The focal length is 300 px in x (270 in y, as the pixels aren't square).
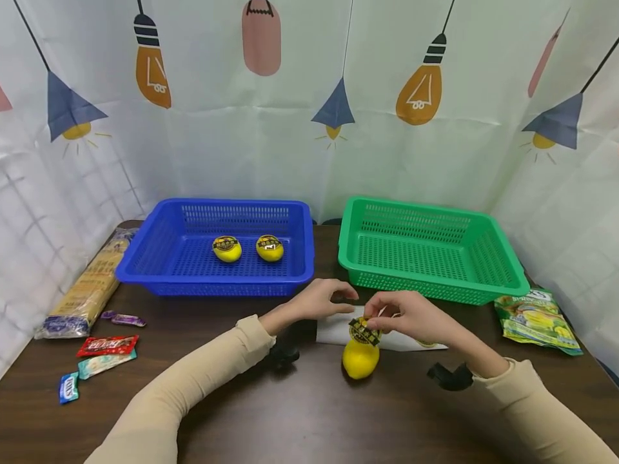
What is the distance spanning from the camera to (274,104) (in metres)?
0.638

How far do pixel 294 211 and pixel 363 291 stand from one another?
0.850 feet

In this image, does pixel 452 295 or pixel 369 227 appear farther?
pixel 369 227

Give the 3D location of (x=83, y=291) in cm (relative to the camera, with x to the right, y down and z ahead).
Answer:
(-42.9, 12.6, 56.0)

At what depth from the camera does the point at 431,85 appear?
23.48 inches

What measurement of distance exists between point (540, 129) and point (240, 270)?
2.561 ft

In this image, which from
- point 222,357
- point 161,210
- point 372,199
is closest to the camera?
point 222,357

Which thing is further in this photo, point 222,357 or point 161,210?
point 161,210

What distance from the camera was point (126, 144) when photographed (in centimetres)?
67.3

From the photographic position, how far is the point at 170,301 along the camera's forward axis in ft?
2.031

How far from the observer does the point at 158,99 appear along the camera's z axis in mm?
610

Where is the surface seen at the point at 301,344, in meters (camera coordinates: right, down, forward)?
(-0.014, 0.223, 0.534)

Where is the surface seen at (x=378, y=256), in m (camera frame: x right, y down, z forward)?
(0.167, 0.067, 0.727)

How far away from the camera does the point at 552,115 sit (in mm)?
680

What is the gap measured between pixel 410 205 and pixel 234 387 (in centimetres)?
57.3

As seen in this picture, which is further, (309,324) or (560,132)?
(560,132)

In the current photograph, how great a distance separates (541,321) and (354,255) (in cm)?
38.2

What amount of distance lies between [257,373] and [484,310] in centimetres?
48.9

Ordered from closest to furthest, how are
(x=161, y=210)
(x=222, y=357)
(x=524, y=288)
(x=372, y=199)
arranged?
(x=222, y=357)
(x=524, y=288)
(x=161, y=210)
(x=372, y=199)

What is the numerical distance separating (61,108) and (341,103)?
1.708 ft

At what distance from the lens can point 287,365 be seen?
1.652 feet

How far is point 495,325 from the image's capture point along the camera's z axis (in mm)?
618

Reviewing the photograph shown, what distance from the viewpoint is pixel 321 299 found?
1.629 ft
